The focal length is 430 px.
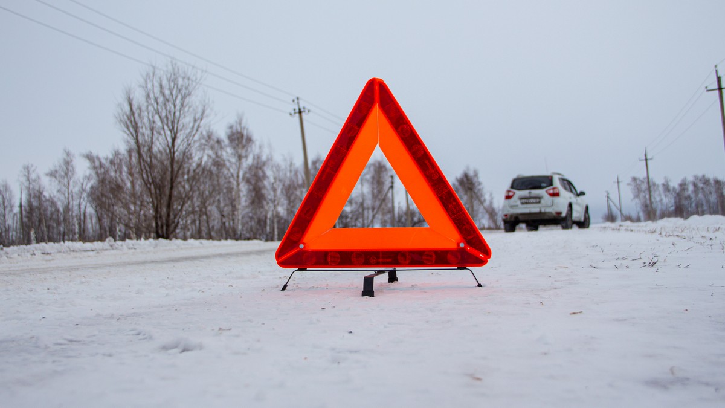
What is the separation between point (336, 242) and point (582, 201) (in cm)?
1482

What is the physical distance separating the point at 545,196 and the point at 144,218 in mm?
19711

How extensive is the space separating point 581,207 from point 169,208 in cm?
1713

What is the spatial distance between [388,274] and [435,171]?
1300 mm

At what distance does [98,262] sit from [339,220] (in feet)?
85.2

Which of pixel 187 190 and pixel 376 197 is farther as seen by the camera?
pixel 376 197

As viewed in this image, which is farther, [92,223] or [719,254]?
[92,223]

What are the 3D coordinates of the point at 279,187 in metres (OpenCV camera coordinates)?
(-7.93, -1.56, 41.50)

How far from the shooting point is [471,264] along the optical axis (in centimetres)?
381

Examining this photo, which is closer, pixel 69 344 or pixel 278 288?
pixel 69 344

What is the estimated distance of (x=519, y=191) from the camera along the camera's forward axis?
13.4 meters

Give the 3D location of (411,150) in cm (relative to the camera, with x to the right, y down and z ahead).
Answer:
(45, -49, 399)

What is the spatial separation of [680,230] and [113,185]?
28177 millimetres

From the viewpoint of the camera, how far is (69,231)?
4572cm

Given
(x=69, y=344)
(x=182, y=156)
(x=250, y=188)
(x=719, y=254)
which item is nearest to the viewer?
(x=69, y=344)

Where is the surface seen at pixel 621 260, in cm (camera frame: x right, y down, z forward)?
(306, 67, 513)

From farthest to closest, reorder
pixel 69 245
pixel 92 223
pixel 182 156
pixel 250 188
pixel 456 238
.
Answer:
pixel 92 223 → pixel 250 188 → pixel 182 156 → pixel 69 245 → pixel 456 238

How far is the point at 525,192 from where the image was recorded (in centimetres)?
1325

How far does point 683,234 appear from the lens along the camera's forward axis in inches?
317

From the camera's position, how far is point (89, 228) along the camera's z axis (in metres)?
51.9

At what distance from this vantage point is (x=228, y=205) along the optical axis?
44656mm

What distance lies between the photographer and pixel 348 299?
3.47 m

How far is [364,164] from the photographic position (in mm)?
4234
